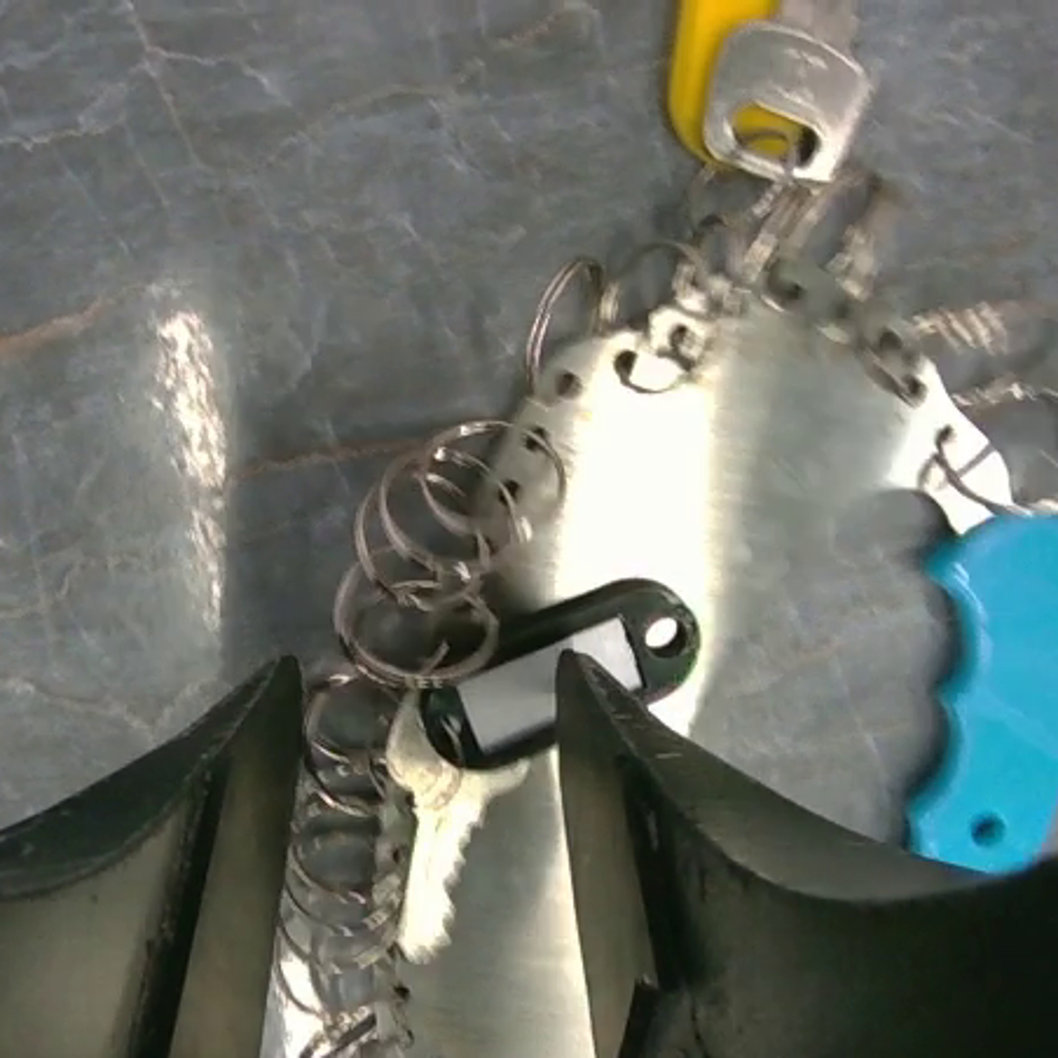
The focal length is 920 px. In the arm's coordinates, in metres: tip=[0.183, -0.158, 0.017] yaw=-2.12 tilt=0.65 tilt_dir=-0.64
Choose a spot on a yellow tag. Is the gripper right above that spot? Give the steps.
Yellow tag: at (686, 94)
Where the gripper would land: (425, 673)
Offset right in the picture ≈ 0.040 m
Offset up in the picture ≈ 0.089 m
Picture right, in the arm's axes = (cos(yaw), sin(yaw)) = (cos(-2.12), sin(-2.12)) = (-0.522, -0.853)
Picture up, in the arm's axes = (-sin(yaw), cos(yaw)) = (0.853, -0.522)
Move = offset right * picture right + offset up * picture up = 0.040 * (-0.522, -0.853) + 0.089 * (0.853, -0.522) = (0.055, -0.081) m
New position = tip + move = (0.183, -0.158) + (0.055, -0.081) = (0.238, -0.239) m
Distance to move = sqrt(0.055^2 + (-0.081)^2) = 0.098 m
Lined up (within 0.02 m)? 0.098 >= 0.02, so no
